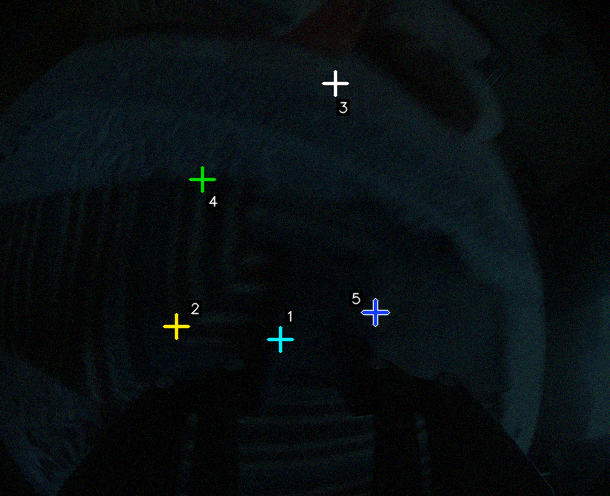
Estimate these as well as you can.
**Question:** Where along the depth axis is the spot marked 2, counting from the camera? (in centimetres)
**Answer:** 13.1

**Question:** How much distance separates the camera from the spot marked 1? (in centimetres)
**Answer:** 15.6

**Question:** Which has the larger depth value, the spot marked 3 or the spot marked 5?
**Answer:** spot marked 3

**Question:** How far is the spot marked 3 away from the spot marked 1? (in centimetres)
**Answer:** 40.9

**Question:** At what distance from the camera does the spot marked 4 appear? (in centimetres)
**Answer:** 17.6

